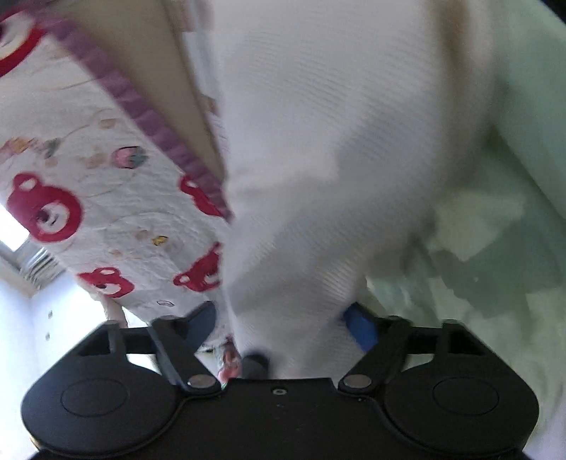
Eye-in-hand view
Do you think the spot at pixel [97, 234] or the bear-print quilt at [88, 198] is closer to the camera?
the bear-print quilt at [88, 198]
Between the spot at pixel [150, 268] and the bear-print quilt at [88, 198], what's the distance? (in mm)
332 millimetres
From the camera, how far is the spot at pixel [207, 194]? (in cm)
70.4 centimetres
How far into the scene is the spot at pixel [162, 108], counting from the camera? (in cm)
47.5 centimetres
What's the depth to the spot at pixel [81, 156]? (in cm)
43.5 centimetres
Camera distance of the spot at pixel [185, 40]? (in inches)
14.0 inches
